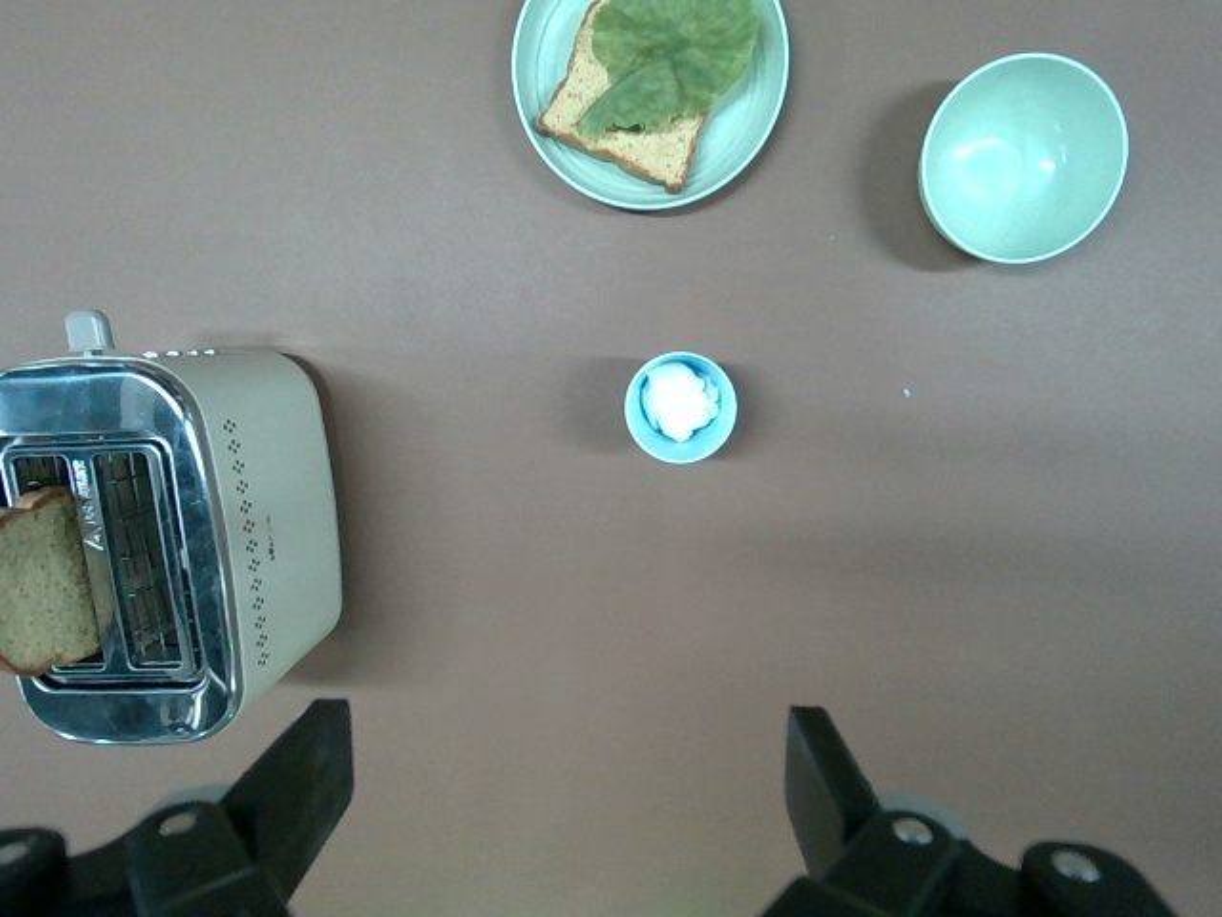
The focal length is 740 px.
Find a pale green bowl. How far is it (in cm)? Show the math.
Position in the image: (1024, 153)
Edge pixels: (1023, 54), (1023, 262)
Apparent size = 262 - 54 = 208 px
True size ≈ 13.7 cm
Distance from the camera = focal length * true size / apparent size = 740 * 13.7 / 208 = 48.7 cm
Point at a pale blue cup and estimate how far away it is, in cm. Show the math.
Position in the image: (711, 438)
Edge pixels: (625, 407), (736, 407)
Apparent size = 736 - 625 = 111 px
True size ≈ 8.0 cm
Distance from the camera = focal length * true size / apparent size = 740 * 8.0 / 111 = 53.3 cm
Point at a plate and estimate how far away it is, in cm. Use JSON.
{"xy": [739, 125], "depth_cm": 54.3}
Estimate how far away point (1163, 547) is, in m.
0.587
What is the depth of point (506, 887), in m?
0.682
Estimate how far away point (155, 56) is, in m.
0.573
